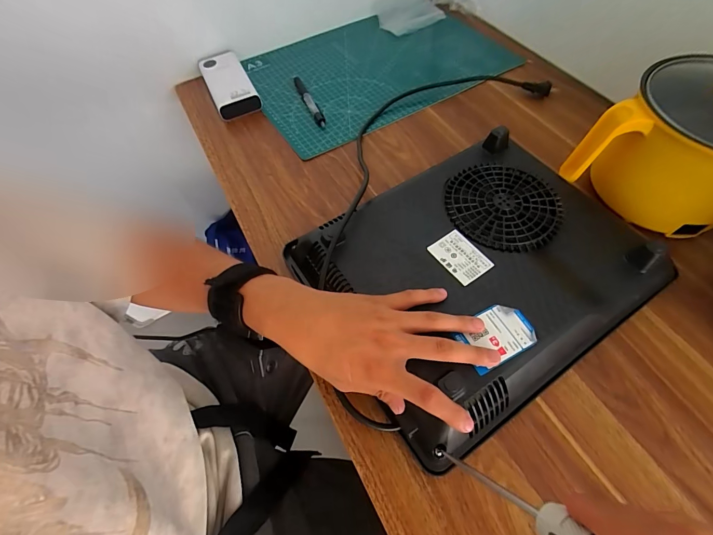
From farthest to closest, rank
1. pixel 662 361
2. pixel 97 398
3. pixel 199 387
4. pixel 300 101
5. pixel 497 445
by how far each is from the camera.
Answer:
pixel 300 101 > pixel 199 387 > pixel 662 361 > pixel 497 445 > pixel 97 398

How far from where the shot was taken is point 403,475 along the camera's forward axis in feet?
0.959

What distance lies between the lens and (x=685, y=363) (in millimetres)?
341

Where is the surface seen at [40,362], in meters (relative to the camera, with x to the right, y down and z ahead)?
(-0.211, 0.064, 0.231)

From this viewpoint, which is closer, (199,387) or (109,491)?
(109,491)

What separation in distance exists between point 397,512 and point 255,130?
530 mm

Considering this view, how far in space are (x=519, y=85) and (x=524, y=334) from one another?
452mm

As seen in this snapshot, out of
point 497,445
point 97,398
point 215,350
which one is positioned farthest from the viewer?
point 215,350

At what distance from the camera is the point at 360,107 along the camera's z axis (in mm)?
559

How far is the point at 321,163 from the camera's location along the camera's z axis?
49.8cm

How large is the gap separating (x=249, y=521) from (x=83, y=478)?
219mm

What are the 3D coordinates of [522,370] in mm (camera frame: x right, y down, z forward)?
(141, 87, 293)

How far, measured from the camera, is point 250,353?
30.4 centimetres

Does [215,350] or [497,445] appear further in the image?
[215,350]

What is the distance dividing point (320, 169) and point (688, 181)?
1.388 ft

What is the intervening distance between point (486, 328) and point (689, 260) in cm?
29.3

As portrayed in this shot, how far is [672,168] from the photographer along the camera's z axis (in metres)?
0.364

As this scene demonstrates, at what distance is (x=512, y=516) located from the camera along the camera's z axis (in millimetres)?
278

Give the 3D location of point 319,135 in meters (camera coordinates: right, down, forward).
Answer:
(-0.057, -0.200, 0.524)

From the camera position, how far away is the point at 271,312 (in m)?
0.270

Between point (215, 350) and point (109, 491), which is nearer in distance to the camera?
point (109, 491)

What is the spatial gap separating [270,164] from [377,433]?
378 mm

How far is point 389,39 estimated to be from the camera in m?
0.674
